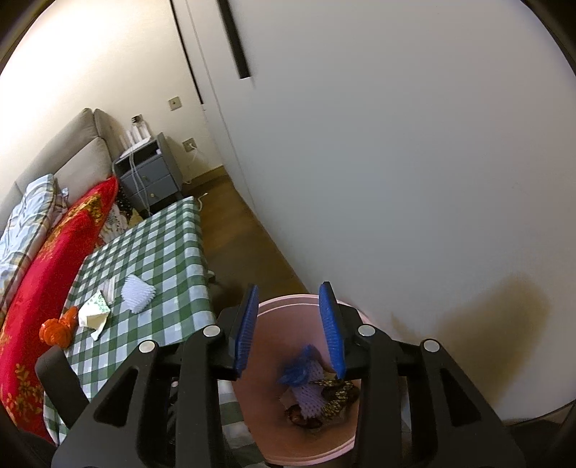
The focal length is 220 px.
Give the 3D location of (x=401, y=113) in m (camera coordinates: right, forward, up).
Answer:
(0.063, 0.098, 0.069)

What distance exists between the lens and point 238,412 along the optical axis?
0.182m

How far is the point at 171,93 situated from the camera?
114.2 cm

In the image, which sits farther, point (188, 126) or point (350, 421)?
point (188, 126)

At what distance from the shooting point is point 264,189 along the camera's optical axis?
0.537 meters

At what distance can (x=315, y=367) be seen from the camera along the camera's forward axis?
396mm

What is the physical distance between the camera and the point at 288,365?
1.319 feet

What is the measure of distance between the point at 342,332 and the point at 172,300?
0.339 m

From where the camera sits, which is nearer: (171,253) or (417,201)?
(417,201)

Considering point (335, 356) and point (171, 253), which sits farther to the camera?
point (171, 253)

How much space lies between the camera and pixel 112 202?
0.874 metres

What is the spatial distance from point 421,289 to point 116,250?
0.734 meters

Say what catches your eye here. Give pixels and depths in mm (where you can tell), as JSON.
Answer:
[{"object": "green checked table", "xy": [162, 245], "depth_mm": 470}, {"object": "red blanket", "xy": [54, 259]}, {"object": "white foam net", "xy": [309, 396]}, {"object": "grey bedside cabinet", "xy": [151, 176], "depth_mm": 1089}, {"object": "blue scrap", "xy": [298, 370], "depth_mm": 385}, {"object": "pink trash bin", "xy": [342, 446]}]

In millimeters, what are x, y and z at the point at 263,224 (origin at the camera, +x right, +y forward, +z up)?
(-95, 849, 45)

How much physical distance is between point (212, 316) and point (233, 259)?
23.93 inches

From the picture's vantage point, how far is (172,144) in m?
1.342

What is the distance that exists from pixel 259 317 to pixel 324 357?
0.185 meters

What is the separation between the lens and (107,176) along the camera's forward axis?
0.947 metres
